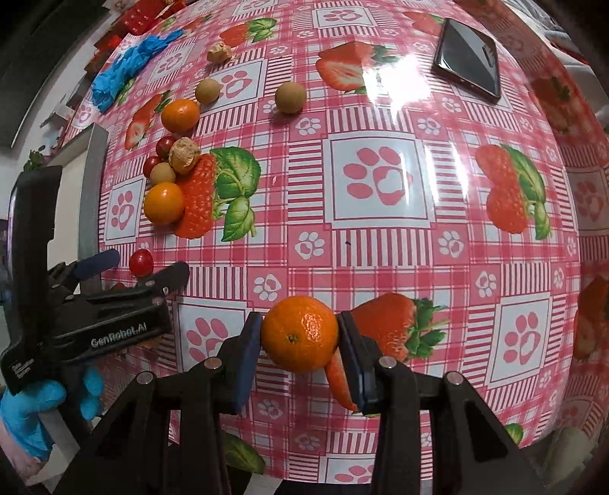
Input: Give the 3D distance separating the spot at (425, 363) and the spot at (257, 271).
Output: 13.6 cm
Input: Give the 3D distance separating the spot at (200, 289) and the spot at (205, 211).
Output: 6.2 cm
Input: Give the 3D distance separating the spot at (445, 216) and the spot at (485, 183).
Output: 5.1 cm
